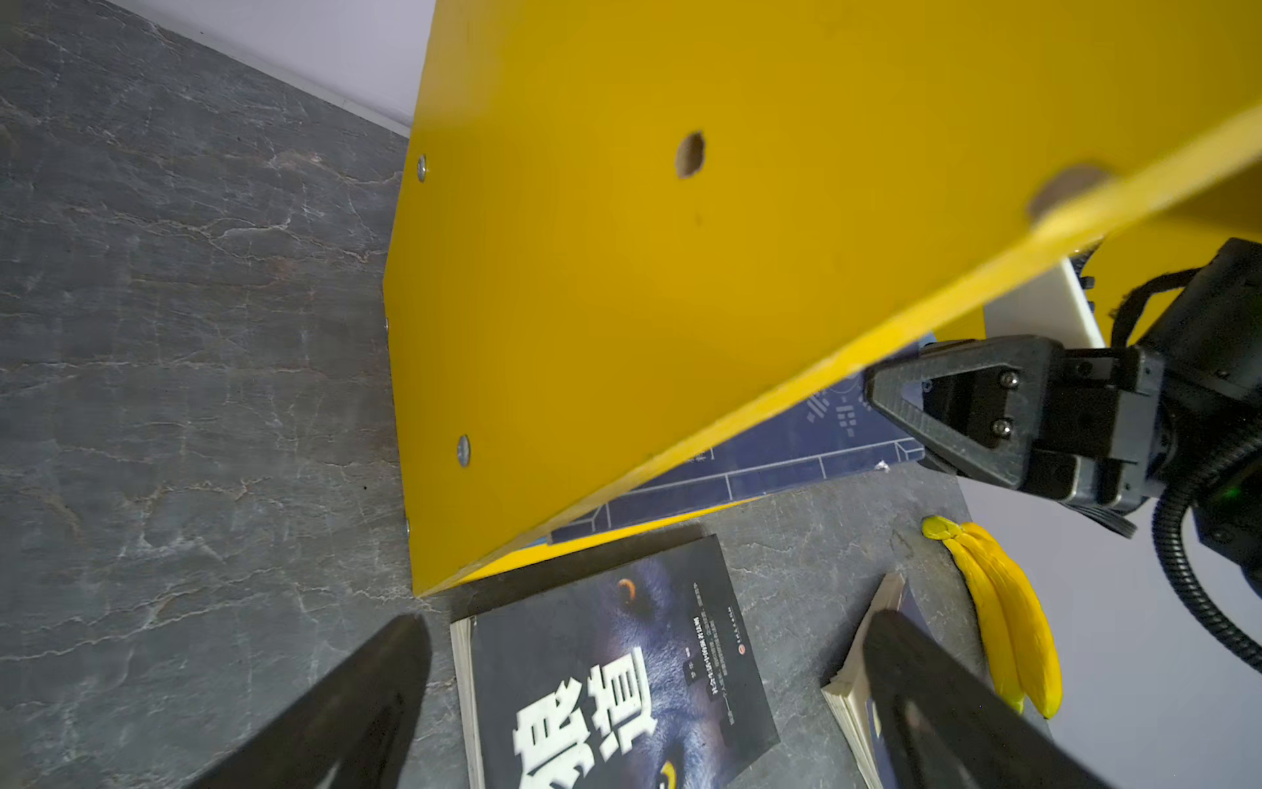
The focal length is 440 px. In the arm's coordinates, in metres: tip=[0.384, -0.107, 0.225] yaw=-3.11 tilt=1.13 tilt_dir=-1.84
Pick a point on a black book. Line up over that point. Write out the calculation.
Black book: pixel (611, 683)
Going straight down, the gripper lands at: (427, 675)
Offset right in the picture ~ 0.105 m
Offset up in the picture ~ -0.003 m
Picture right, in the arm's axes = (cos(yaw), sin(yaw)) = (cos(-3.11), sin(-3.11)) = (-1.000, -0.032)
Picture up, in the arm's axes = (-sin(yaw), cos(yaw)) = (0.032, -1.000)
Move = offset right * picture right + offset up * picture up = 0.105 * (-1.000, -0.032) + (-0.003) * (0.032, -1.000) = (-0.105, 0.000) m
Target = tip + move = (0.384, -0.107) + (-0.105, 0.000) = (0.279, -0.107) m
Length of the move = sqrt((-0.105)**2 + 0.000**2) = 0.105 m
Lined up to begin with (within 0.02 m)? 0.105 >= 0.02, so no
